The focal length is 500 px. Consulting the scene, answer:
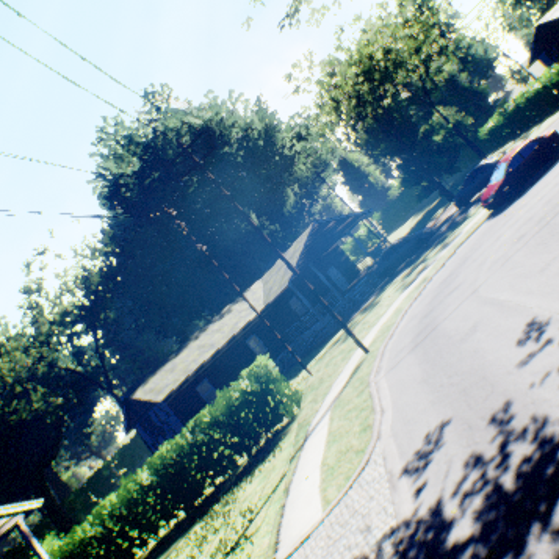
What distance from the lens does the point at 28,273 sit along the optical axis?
4326 centimetres

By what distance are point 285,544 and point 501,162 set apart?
2054cm

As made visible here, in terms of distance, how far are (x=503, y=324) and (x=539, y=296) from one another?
1.04 metres

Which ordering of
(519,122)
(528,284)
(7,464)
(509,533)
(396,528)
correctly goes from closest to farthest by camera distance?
1. (509,533)
2. (396,528)
3. (528,284)
4. (519,122)
5. (7,464)

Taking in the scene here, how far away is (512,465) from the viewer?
7.63 metres

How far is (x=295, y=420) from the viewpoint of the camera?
21677mm

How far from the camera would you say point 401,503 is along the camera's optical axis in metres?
9.26

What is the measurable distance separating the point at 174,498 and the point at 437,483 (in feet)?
53.0

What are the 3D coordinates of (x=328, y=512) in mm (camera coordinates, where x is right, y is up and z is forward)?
(994, -4665, 11275)

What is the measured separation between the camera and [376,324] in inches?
960

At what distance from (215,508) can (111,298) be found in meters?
38.8

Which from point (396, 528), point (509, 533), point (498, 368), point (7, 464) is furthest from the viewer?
point (7, 464)

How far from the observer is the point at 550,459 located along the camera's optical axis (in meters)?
7.09

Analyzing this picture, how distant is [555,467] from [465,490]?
1.56 metres

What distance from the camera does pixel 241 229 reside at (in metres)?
51.0

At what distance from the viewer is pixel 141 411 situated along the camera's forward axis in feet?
128

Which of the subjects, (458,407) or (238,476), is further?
(238,476)

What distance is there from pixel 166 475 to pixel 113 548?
12.4 feet

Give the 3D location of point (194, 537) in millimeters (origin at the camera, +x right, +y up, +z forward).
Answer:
(-2902, -8576, 18800)

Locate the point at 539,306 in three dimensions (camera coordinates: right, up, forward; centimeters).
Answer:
(574, -49, 1135)

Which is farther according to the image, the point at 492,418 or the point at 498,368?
the point at 498,368

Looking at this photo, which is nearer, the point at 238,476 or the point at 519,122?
the point at 238,476

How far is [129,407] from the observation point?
40.5m
